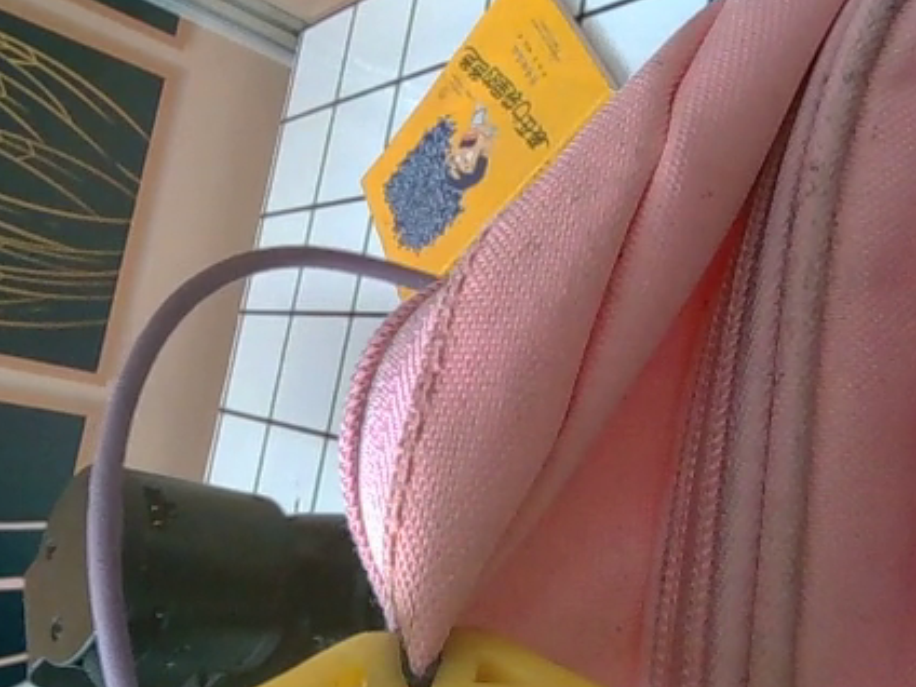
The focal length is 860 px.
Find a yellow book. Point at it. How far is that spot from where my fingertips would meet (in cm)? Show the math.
Where the fingertips would meet: pixel (420, 680), depth ≈ 9.3 cm
Yellow book: pixel (523, 81), depth ≈ 56.0 cm
Ahead = object depth − fingertip depth = 56.0 − 9.3 = 46.7 cm
Right of the fingertips ≈ 7.9 cm
Down from the fingertips ≈ -22.1 cm
Straight-line distance = √(ahead² + right² + down²) = √(46.7² + 7.9² + (-22.1)²) = 52.3 cm
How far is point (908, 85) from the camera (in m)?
0.11
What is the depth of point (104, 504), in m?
0.22
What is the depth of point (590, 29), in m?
0.54
